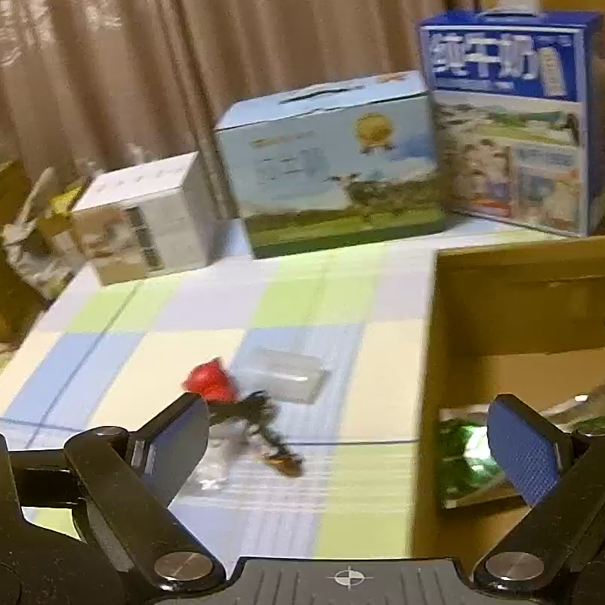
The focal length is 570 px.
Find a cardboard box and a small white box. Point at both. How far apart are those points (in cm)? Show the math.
Cardboard box: pixel (331, 162), depth ≈ 71.8 cm
Small white box: pixel (142, 220), depth ≈ 76.3 cm
Gap in the image plane ≈ 27.8 cm
Depth gap = 76.3 − 71.8 = 4.5 cm
Straight-line distance = √(gap in the image plane² + depth gap²) = √(27.8² + 4.5²) = 28.2 cm
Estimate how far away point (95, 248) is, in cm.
78.3
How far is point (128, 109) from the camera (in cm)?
169.0
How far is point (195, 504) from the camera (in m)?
0.466
